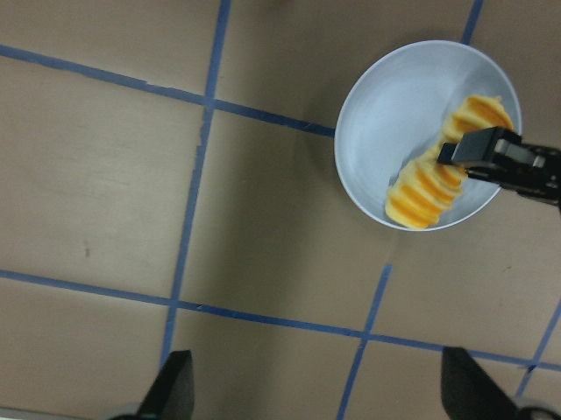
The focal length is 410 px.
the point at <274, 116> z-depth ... 428 mm.
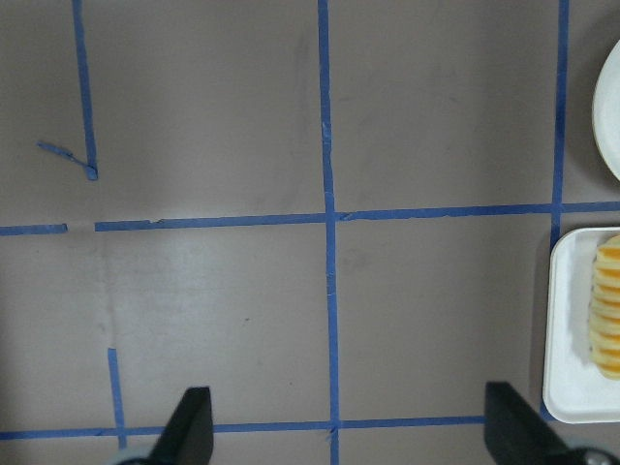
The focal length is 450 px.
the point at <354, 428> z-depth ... 516 mm.
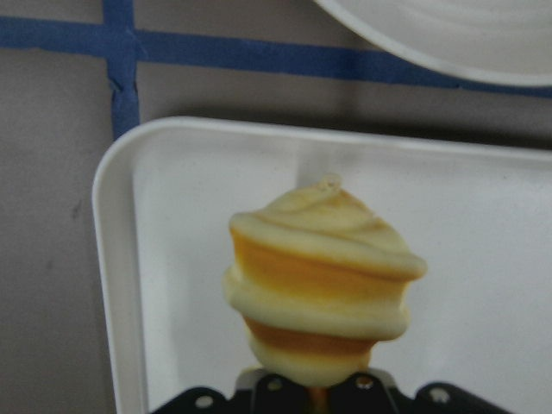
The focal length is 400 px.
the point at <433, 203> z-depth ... 155 mm.
